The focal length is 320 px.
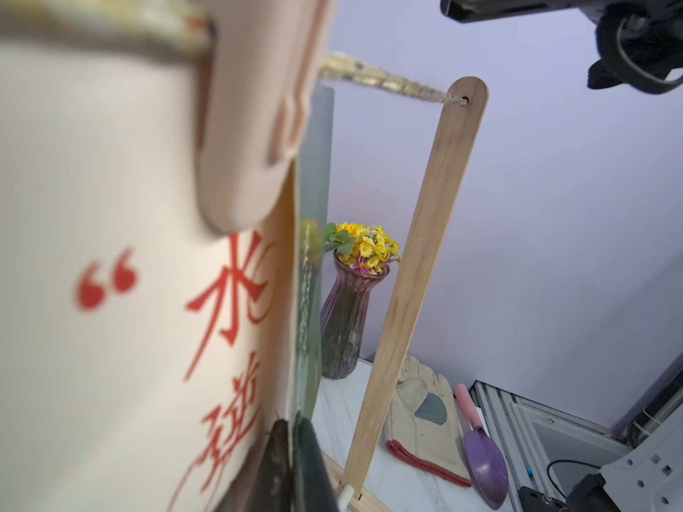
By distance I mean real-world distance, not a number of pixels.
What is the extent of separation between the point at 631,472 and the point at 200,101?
1.681 ft

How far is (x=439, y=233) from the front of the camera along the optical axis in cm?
27.5

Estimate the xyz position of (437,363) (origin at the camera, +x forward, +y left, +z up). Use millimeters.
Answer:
(738, -200, -218)

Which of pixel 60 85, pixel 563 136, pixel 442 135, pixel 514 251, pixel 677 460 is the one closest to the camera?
pixel 60 85

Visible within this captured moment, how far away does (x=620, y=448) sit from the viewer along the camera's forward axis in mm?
704

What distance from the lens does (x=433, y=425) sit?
57.9cm

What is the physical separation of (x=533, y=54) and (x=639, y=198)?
27.4cm

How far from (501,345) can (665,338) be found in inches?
10.04

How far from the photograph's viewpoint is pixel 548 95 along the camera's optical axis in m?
0.538

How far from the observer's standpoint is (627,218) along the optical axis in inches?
23.25

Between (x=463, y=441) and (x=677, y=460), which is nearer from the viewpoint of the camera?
(x=677, y=460)

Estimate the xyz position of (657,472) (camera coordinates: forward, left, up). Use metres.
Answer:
(0.357, -0.299, -0.195)

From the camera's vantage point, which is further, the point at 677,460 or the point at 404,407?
the point at 404,407

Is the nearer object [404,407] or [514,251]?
[404,407]

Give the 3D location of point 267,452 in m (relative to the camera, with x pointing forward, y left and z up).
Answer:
(0.077, 0.019, -0.045)

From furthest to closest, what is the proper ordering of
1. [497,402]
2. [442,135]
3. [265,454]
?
[497,402], [442,135], [265,454]

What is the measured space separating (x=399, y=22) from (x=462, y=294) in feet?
1.518

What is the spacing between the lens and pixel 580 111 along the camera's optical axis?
54.2 cm

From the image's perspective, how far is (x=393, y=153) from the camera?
590 millimetres

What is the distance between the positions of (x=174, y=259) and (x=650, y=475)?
1.620 feet

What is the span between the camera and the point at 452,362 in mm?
732

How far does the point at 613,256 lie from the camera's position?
24.19 inches

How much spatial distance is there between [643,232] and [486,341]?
29.7 cm
